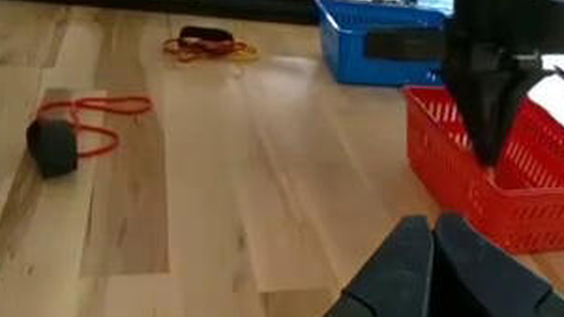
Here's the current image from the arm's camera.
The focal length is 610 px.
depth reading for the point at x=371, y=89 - 59.7 centimeters
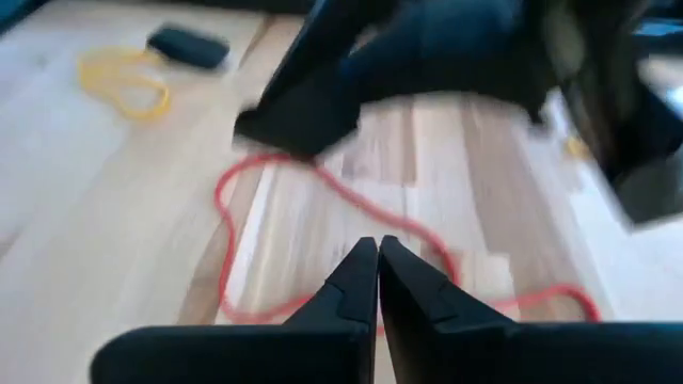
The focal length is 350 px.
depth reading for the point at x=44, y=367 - 12.7 centimeters
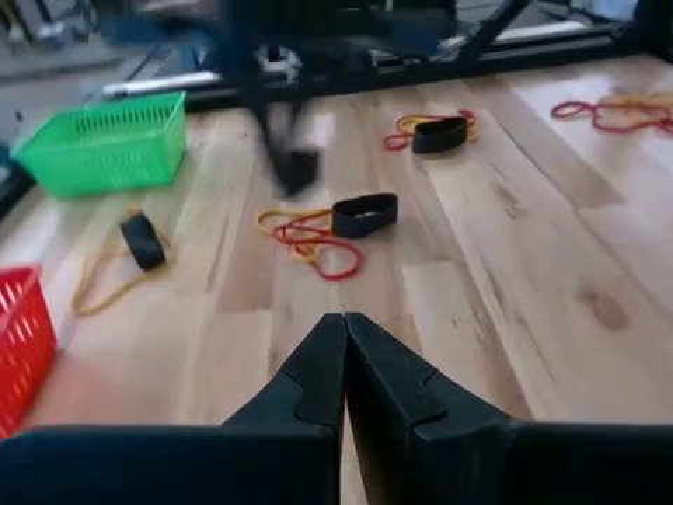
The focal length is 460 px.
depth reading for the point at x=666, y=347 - 24.7 centimeters
